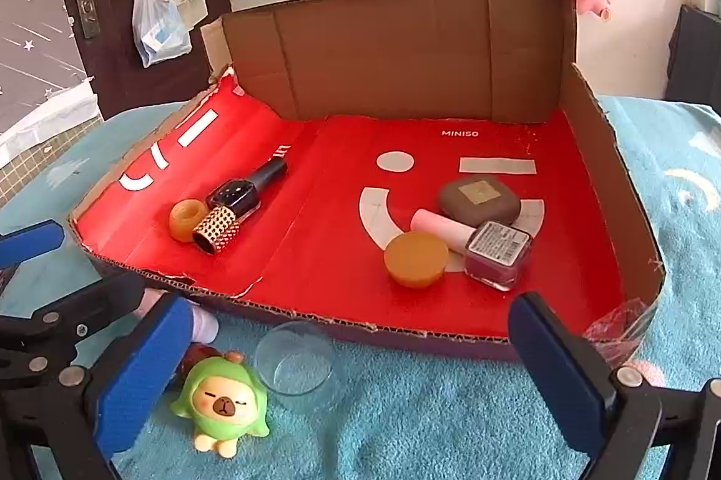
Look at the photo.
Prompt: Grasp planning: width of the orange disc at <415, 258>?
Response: About 1.4 inches across.

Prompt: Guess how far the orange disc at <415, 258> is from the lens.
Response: Close to 8.4 inches.

